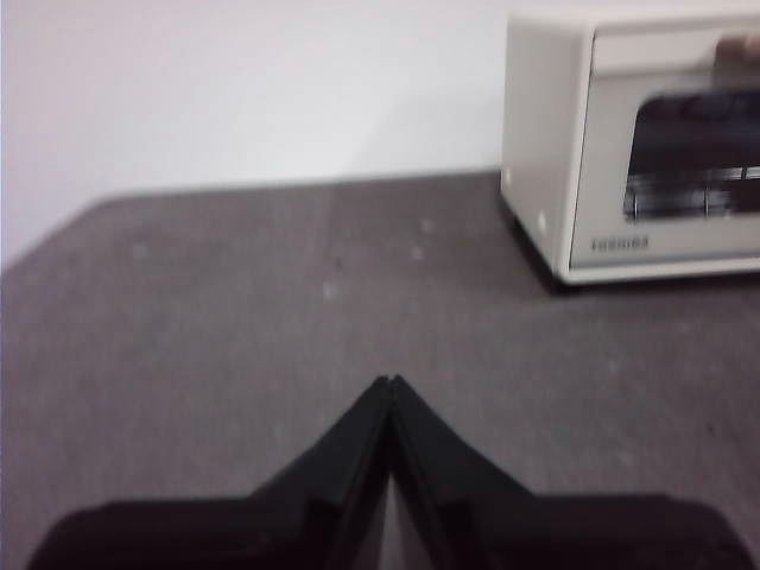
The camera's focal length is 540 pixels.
fingers to the oven at (641, 141) forward along the approach axis:
256 mm.
the oven at (641, 141) horizontal side vs hand:
Right.
Wrist-cam up/down from the tool axis toward the oven at (641, 141):
Up.
